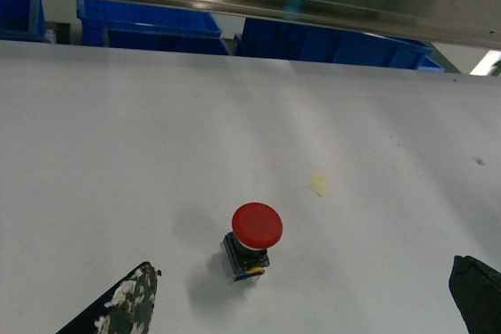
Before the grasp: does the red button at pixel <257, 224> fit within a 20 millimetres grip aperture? No
